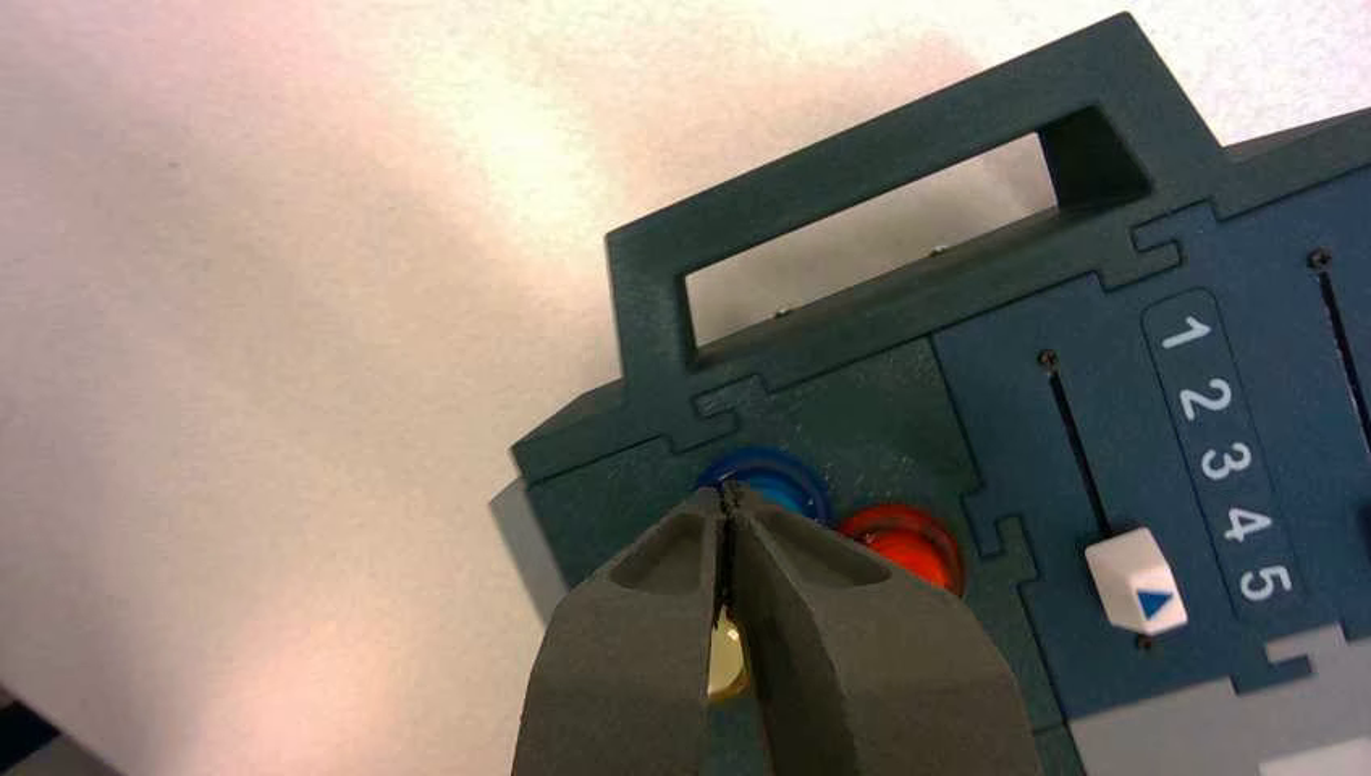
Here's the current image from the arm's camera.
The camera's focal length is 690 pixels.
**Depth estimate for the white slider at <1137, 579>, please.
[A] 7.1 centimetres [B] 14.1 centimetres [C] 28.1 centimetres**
B

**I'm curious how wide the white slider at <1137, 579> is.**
1.6 centimetres

